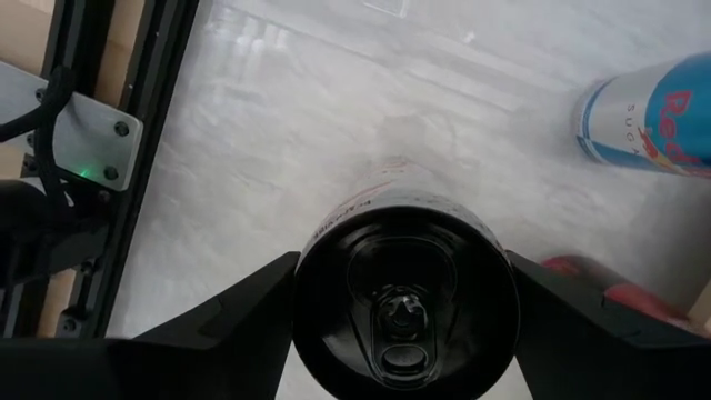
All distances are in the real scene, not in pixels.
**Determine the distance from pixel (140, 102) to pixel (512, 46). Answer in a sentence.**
Pixel (140, 102) and pixel (512, 46) are 23.0 cm apart.

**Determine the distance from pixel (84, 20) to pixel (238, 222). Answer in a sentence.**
Pixel (84, 20) and pixel (238, 222) are 15.6 cm apart.

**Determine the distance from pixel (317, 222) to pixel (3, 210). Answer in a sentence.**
Pixel (317, 222) and pixel (3, 210) are 16.6 cm apart.

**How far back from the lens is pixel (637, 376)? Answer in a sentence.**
The depth of pixel (637, 376) is 5.5 cm.

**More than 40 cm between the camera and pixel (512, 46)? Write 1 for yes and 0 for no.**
0

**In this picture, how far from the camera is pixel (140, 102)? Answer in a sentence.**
Pixel (140, 102) appears at a camera distance of 22.3 cm.

